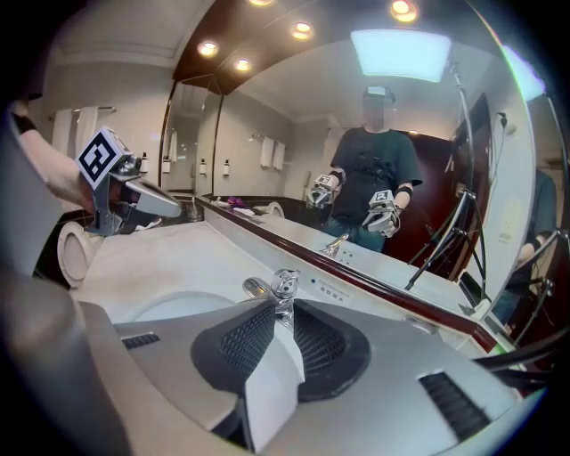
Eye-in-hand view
Range to point <338, 316> (millimetres)? Reply in plain English. -> About 72 millimetres from the camera.
Range to point <298, 149> (millimetres)? Reply in plain English. -> About 1787 millimetres from the camera.
Range to point <161, 204> (millimetres)? Reply in plain English. -> About 157 millimetres from the camera.
Range to point <370, 305> (millimetres)? Reply in plain English. -> About 244 millimetres from the camera.
Range to point <391, 183> (millimetres)? Reply in plain English. -> About 616 millimetres from the camera.
Range to point <215, 166> (millimetres)? Reply in plain English. -> About 1220 millimetres from the camera.
